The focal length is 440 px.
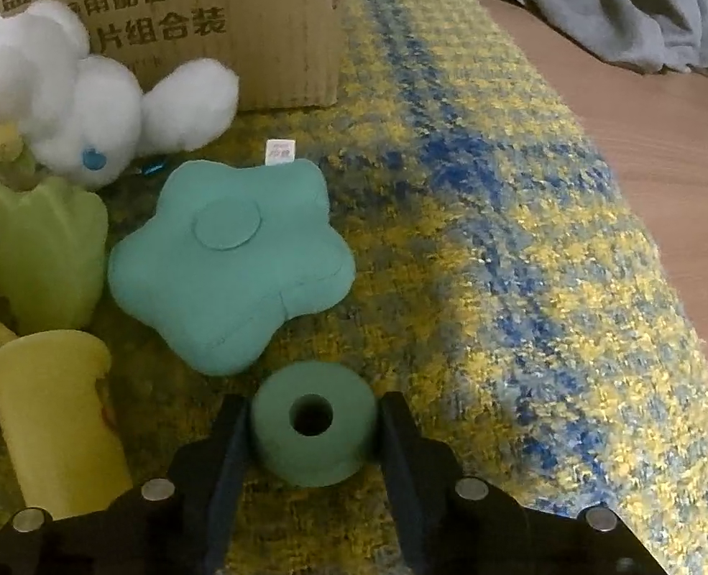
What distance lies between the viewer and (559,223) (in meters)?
0.17

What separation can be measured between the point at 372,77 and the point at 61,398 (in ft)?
0.71

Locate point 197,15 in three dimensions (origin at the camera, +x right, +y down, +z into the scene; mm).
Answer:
(-62, -113, 150)

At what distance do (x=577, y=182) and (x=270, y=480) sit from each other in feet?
0.60

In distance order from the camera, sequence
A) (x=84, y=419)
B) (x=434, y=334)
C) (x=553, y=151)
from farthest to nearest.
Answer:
(x=553, y=151), (x=434, y=334), (x=84, y=419)

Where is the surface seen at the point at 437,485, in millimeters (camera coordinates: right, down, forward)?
(17, 39, 82)

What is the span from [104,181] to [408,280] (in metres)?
0.12

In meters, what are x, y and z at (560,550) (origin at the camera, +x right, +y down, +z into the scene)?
(0.039, 0.048, 0.065)

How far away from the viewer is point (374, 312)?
0.15 m

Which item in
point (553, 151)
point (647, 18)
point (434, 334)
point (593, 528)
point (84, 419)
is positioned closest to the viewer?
point (593, 528)

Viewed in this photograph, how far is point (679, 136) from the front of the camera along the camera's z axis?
24.8 cm

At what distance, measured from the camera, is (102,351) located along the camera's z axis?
10.6 centimetres

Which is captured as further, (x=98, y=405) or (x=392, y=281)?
(x=392, y=281)

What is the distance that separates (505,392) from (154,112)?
0.507ft

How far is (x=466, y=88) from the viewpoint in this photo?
0.23m

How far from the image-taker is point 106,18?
0.460 ft

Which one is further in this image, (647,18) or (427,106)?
(647,18)

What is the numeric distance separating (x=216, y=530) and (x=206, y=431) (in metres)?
0.05

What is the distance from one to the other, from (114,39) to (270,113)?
0.277 feet

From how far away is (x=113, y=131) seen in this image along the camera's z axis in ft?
0.41

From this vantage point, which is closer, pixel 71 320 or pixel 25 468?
pixel 25 468

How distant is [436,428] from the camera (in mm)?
126

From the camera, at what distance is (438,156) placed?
0.627ft
